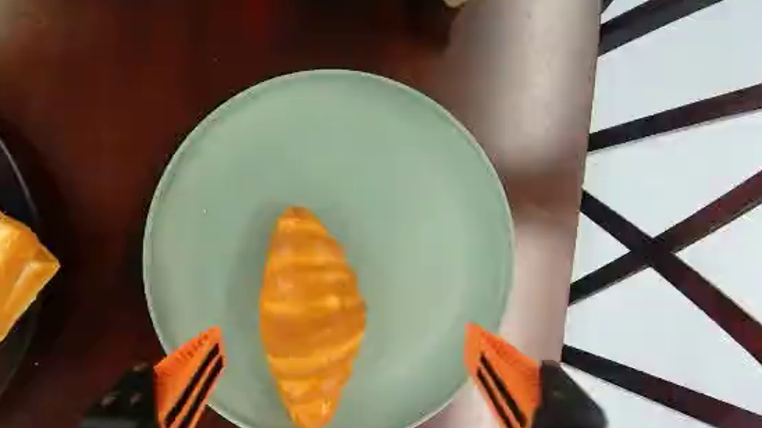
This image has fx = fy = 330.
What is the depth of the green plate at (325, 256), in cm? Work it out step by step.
True size ≈ 25.4 cm
Endpoints: (229, 420), (422, 93)
Size in pixels = √((422 - 229)² + (420 - 93)²) = 380 px
Distance from the camera = focal length × true size / size in pixels = 330 × 25.4 / 380 = 22.1 cm
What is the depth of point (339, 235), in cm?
23.1
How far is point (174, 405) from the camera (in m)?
0.131
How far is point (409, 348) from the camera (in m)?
0.244
